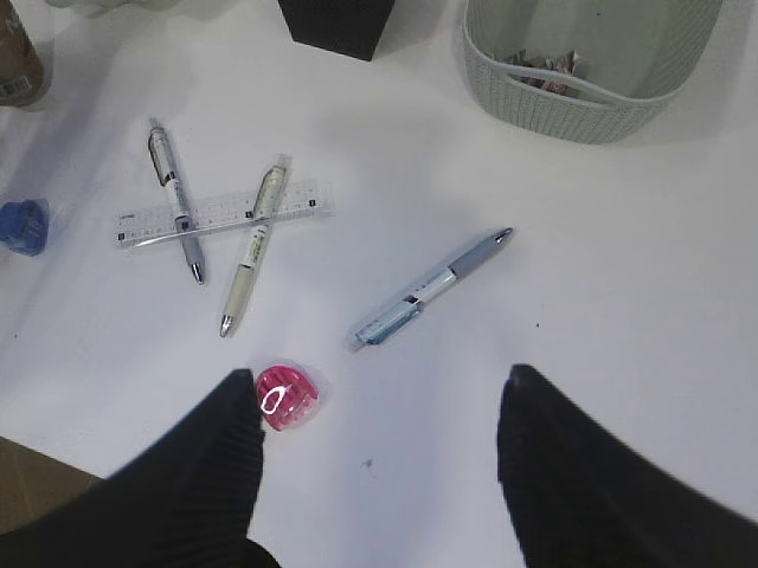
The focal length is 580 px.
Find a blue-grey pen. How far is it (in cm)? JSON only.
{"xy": [406, 308], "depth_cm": 41.5}
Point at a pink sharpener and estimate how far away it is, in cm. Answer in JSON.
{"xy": [288, 395], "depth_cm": 40.0}
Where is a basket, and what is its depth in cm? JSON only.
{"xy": [641, 47], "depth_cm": 45.7}
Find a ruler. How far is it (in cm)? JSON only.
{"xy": [143, 227], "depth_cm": 45.5}
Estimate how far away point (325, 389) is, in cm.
41.6
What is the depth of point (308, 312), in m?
0.432
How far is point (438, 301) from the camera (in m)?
0.424
